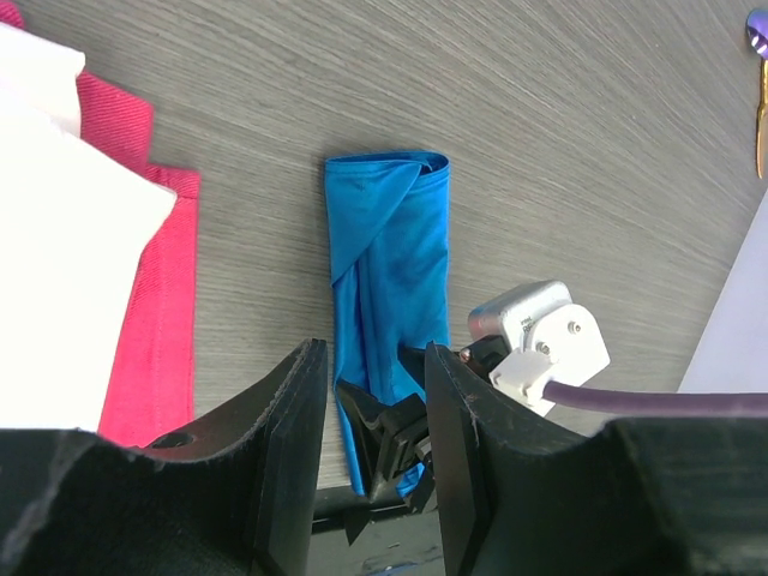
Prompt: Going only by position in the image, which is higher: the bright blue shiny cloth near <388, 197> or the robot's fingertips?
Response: The bright blue shiny cloth near <388, 197>

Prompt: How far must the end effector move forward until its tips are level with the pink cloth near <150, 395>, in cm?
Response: 3.7

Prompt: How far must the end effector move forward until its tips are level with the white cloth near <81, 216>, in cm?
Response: 5.3

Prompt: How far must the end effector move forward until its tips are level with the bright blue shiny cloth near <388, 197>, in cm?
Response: 14.8

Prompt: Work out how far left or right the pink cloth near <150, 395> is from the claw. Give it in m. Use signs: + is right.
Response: -0.123

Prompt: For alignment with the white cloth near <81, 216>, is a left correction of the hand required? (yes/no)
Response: Yes

